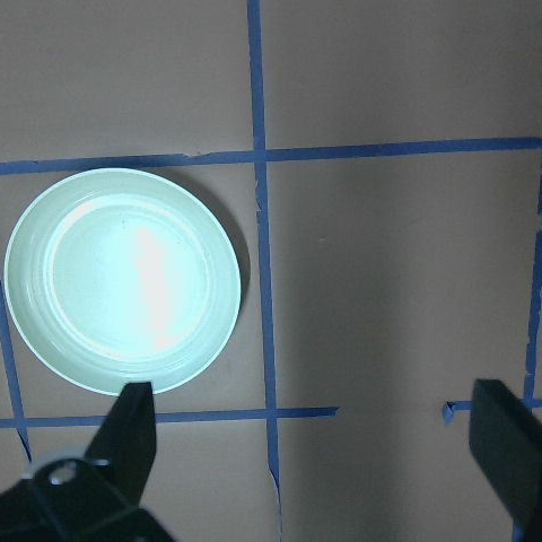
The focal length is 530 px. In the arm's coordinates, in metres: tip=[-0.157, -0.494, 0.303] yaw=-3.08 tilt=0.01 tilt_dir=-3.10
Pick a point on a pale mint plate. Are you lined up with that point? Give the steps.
Pale mint plate: at (122, 270)
Where the gripper would land: (291, 241)
Error right in the picture ≈ -0.146 m
Error up in the picture ≈ -0.022 m
Picture right, in the arm's axes = (cos(yaw), sin(yaw)) = (cos(-3.08), sin(-3.08)) = (-0.998, -0.062)
Picture up, in the arm's axes = (-sin(yaw), cos(yaw)) = (0.062, -0.998)
Move = error right · picture right + error up · picture up = -0.146 · (-0.998, -0.062) + (-0.022) · (0.062, -0.998) = (0.144, 0.031) m
Target = tip + move = (-0.157, -0.494) + (0.144, 0.031) = (-0.013, -0.463) m
Length of the move = √(0.144² + 0.031²) = 0.147 m
Lined up (within 0.02 m)? 0.147 ≥ 0.02, so no
